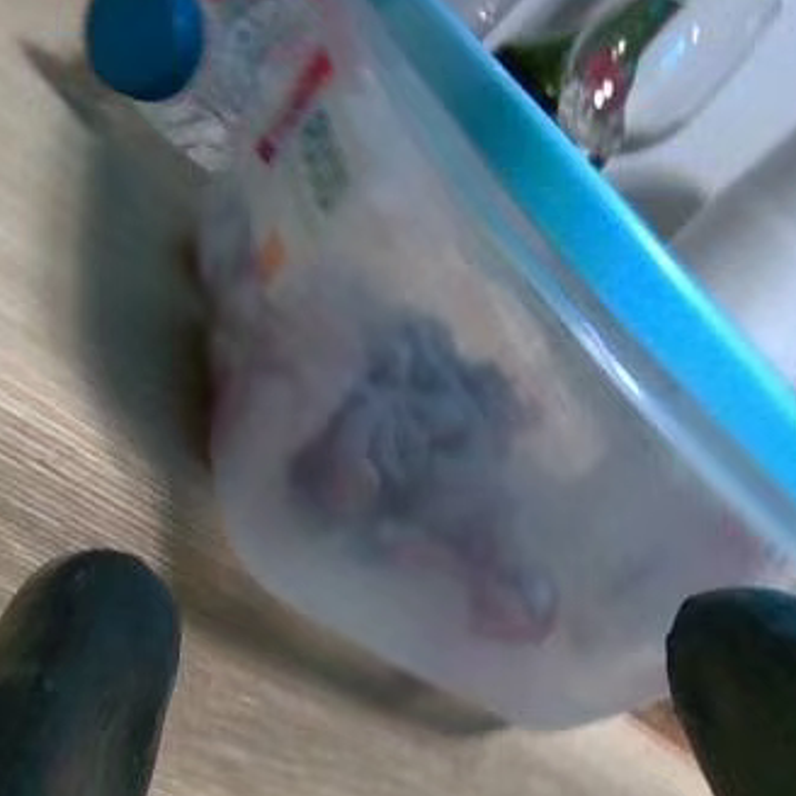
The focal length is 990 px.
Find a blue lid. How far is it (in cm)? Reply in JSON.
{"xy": [146, 15], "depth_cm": 22.2}
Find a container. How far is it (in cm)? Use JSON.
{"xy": [503, 440], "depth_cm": 14.3}
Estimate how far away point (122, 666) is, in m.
0.086
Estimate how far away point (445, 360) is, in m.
0.141
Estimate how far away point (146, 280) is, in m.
0.202
